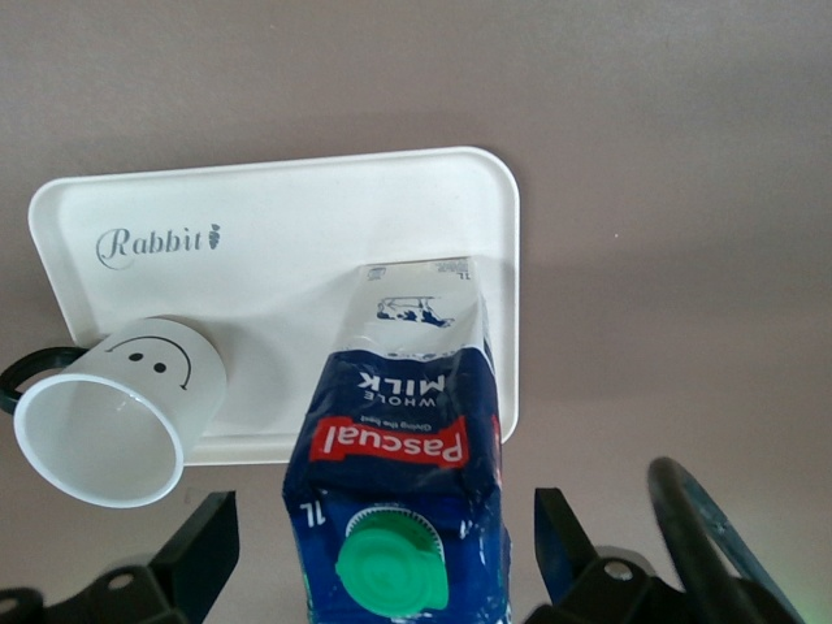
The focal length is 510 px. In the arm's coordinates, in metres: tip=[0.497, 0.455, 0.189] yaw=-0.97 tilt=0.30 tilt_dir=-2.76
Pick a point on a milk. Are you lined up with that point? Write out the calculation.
Milk: at (397, 494)
Where the gripper would land: (386, 497)
Error right in the image ≈ 0.005 m
Error up in the image ≈ 0.007 m
Image right, in the arm's axes = (cos(yaw), sin(yaw)) = (cos(-0.97), sin(-0.97)) = (0.565, -0.825)
Image up, in the arm's axes = (-sin(yaw), cos(yaw)) = (0.825, 0.565)
Move = error right * image right + error up * image up = 0.005 * (0.565, -0.825) + 0.007 * (0.825, 0.565) = (0.009, 0.000) m
Target = tip + move = (0.497, 0.455) + (0.009, 0.000) = (0.506, 0.455) m
Length of the move = sqrt(0.009^2 + 0.000^2) = 0.009 m
Lined up (within 0.02 m)? 0.009 < 0.02, so yes
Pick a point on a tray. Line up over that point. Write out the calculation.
Tray: at (274, 221)
Where the gripper would land: (386, 497)
Error right in the image ≈ -0.089 m
Error up in the image ≈ 0.049 m
Image right, in the arm's axes = (cos(yaw), sin(yaw)) = (cos(-0.97), sin(-0.97)) = (0.565, -0.825)
Image up, in the arm's axes = (-sin(yaw), cos(yaw)) = (0.825, 0.565)
Move = error right * image right + error up * image up = -0.089 * (0.565, -0.825) + 0.049 * (0.825, 0.565) = (-0.010, 0.101) m
Target = tip + move = (0.497, 0.455) + (-0.010, 0.101) = (0.487, 0.556) m
Length of the move = sqrt((-0.010)^2 + 0.101^2) = 0.101 m
Lined up before moving (within 0.02 m)? 0.101 >= 0.02, so no
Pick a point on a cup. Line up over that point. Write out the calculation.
Cup: at (111, 416)
Where the gripper would land: (386, 497)
Error right in the image ≈ -0.193 m
Error up in the image ≈ -0.064 m (as if seen from straight overhead; perspective puts the point's pixel above the landing spot)
Image right, in the arm's axes = (cos(yaw), sin(yaw)) = (cos(-0.97), sin(-0.97)) = (0.565, -0.825)
Image up, in the arm's axes = (-sin(yaw), cos(yaw)) = (0.825, 0.565)
Move = error right * image right + error up * image up = -0.193 * (0.565, -0.825) + (-0.064) * (0.825, 0.565) = (-0.162, 0.123) m
Target = tip + move = (0.497, 0.455) + (-0.162, 0.123) = (0.335, 0.578) m
Length of the move = sqrt((-0.162)^2 + 0.123^2) = 0.203 m
Lined up before moving (within 0.02 m)? 0.203 >= 0.02, so no
